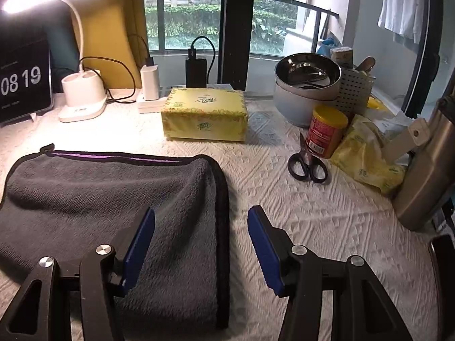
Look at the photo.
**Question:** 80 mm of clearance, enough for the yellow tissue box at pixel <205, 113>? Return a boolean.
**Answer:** false

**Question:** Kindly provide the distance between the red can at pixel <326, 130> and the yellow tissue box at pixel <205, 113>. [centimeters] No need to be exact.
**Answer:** 17 cm

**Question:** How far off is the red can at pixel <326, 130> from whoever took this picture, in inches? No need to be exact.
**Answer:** 10 in

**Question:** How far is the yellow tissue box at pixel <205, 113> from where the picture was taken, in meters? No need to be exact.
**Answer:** 0.28 m

